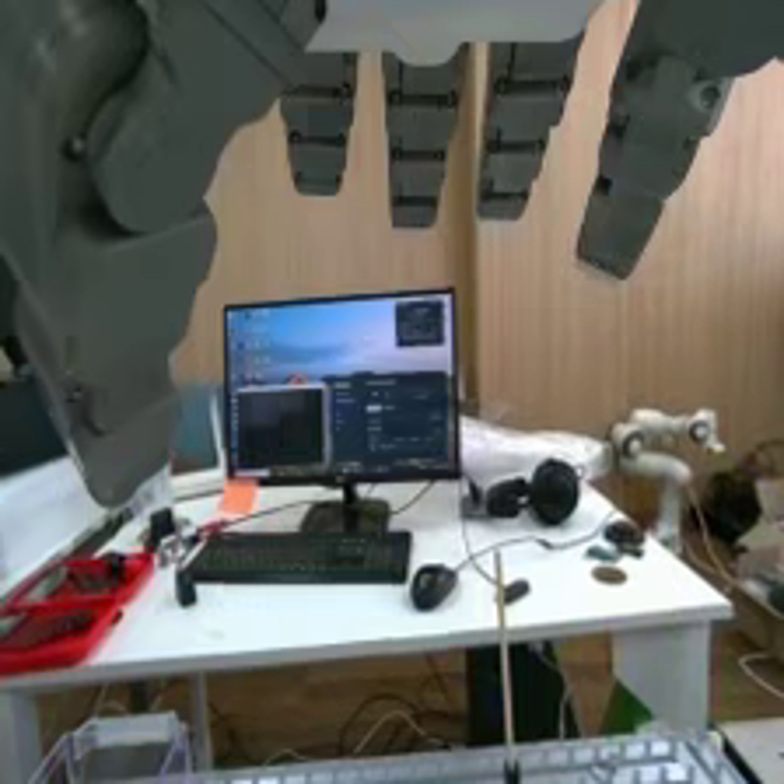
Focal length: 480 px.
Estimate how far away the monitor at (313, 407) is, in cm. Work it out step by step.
Actual size ~ 52.0 cm
Edge pixels: (225, 407), (456, 407)
Apparent size = 456 - 225 = 231 px
Depth = focal length * actual size / apparent size = 480 * 52.0 / 231 = 108.1 cm
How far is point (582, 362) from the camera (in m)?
2.556
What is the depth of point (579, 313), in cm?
253.7
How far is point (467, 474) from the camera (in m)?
1.124
